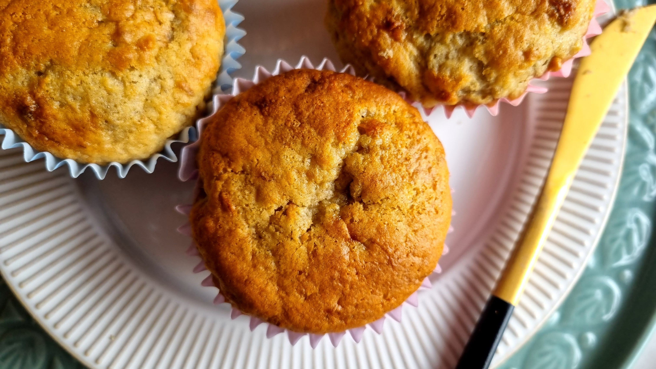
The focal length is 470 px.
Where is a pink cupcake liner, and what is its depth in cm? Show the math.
Position in the image: (186, 229)
Edges: (221, 95), (335, 345)
Size in pixels = sqrt((335 - 221)**2 + (345 - 95)**2) = 275 px
Actual size ~ 7.4 cm
Depth = focal length * actual size / size in pixels = 470 * 7.4 / 275 = 12.6 cm
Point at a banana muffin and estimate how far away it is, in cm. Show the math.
Position in the image: (320, 201)
Edges: (316, 331), (324, 71)
Size in pixels = sqrt((324 - 316)**2 + (331 - 71)**2) = 260 px
Actual size ~ 6.2 cm
Depth = focal length * actual size / size in pixels = 470 * 6.2 / 260 = 11.2 cm
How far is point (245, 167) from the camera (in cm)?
11.0
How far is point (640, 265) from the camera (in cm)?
15.1
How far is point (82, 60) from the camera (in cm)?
10.6
